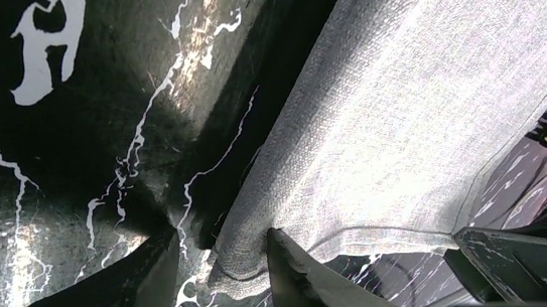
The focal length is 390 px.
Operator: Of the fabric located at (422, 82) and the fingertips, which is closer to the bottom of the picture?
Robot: The fingertips
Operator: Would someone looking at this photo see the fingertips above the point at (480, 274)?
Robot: Yes
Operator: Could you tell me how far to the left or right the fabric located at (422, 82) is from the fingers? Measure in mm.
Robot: Right 88 millimetres
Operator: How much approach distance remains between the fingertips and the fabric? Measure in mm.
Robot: Approx. 64 millimetres
